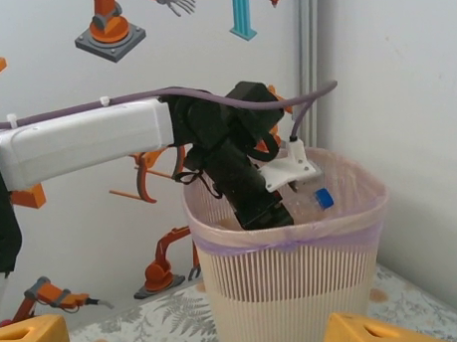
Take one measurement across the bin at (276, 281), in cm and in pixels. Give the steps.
True size ≈ 21.3 cm
Edges: (208, 297), (376, 256)
Apparent size = sqrt((376 - 208)^2 + (297 - 256)^2) = 173 px
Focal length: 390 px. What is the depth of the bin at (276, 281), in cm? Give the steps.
Depth = focal length * true size / apparent size = 390 * 21.3 / 173 = 48.0 cm
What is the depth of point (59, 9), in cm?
63.0
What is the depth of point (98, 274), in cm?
81.9
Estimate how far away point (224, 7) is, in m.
0.743
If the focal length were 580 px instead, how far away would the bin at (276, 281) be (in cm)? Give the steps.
Depth = focal length * true size / apparent size = 580 * 21.3 / 173 = 71.4 cm
